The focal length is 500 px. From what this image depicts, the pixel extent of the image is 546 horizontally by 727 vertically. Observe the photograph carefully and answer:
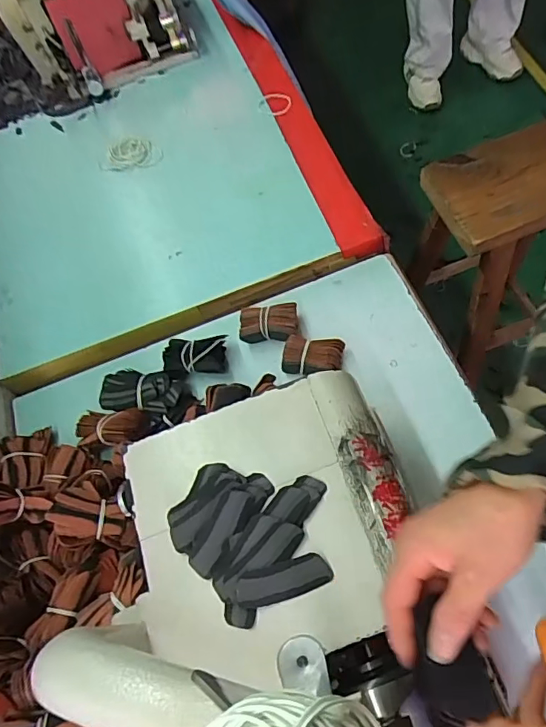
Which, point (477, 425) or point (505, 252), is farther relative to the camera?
point (505, 252)

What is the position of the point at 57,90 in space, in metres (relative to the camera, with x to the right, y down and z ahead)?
(-0.348, -0.441, 0.975)

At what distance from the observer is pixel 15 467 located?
0.605 m

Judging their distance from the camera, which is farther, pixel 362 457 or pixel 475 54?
pixel 475 54

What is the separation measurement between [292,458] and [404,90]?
192.2 centimetres

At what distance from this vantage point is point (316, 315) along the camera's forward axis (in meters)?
0.663

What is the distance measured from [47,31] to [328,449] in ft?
2.722

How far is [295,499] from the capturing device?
386mm

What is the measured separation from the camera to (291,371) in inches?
24.47

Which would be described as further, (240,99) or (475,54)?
(475,54)

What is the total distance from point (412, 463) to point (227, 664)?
0.919ft

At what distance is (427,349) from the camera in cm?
60.2

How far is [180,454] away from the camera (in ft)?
1.454

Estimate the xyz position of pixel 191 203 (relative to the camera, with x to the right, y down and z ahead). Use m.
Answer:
(-0.107, -0.217, 0.778)

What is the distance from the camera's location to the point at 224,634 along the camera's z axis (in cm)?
35.2

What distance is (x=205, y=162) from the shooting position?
0.806 m

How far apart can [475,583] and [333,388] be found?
218mm

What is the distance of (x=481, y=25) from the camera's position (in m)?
1.819

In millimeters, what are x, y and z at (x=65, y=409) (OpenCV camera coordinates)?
(-269, 70, 709)

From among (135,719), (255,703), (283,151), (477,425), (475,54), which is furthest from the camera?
(475,54)

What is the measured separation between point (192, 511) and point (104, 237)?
1.687ft

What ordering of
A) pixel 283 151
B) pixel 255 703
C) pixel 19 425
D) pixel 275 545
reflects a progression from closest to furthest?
pixel 255 703 → pixel 275 545 → pixel 19 425 → pixel 283 151

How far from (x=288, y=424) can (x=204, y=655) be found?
19.0 cm
